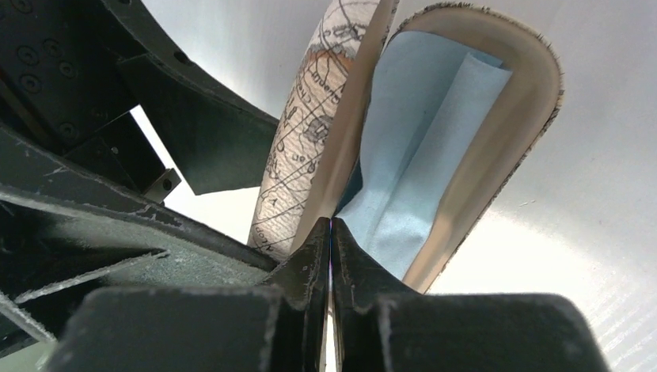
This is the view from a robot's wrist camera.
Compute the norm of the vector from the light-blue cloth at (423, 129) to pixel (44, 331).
14.2 cm.
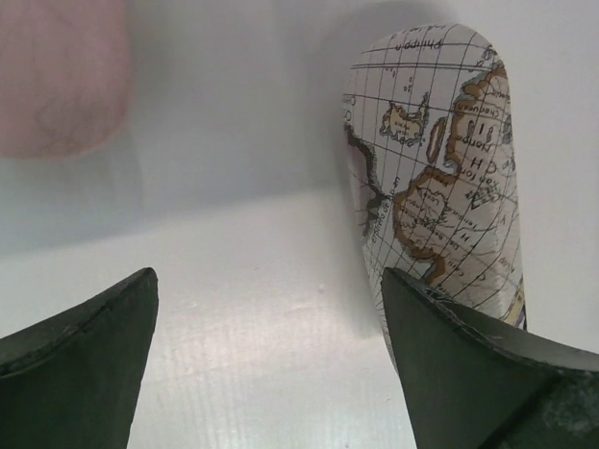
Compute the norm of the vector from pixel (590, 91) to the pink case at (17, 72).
26.4 cm.
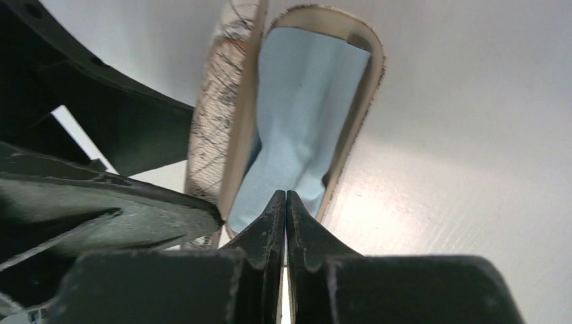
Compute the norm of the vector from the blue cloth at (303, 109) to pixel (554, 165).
12.9 cm.
